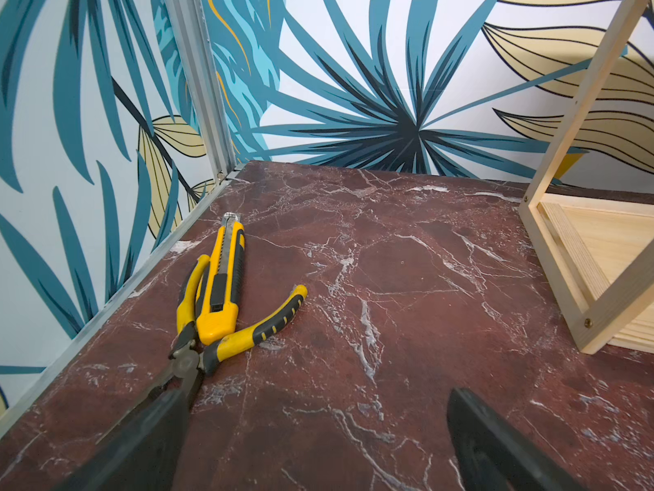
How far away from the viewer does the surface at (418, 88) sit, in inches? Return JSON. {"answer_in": 14.7}
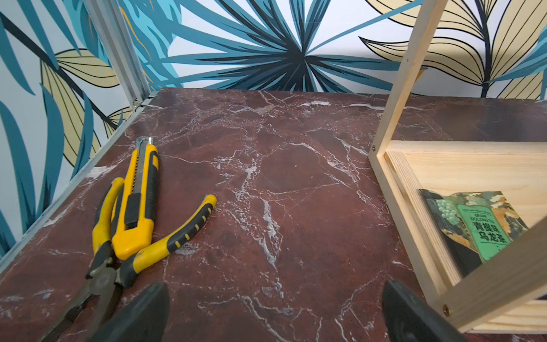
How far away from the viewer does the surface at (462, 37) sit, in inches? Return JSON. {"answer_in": 14.4}
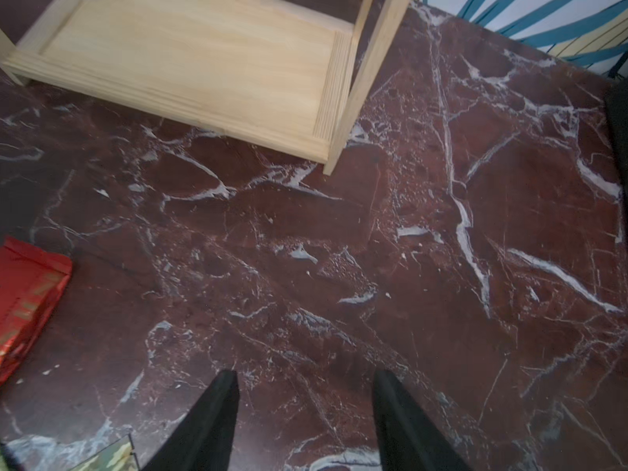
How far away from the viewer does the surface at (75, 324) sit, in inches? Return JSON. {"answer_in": 7.5}
